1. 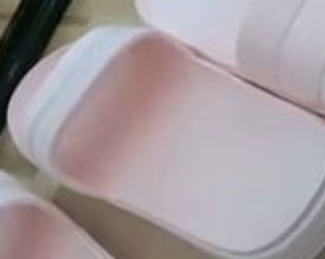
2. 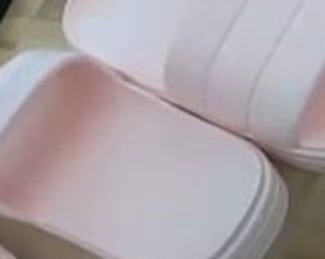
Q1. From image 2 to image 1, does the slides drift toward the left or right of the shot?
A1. right

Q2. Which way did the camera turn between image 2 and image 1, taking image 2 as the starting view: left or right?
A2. left

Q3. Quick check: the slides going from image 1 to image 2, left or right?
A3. left

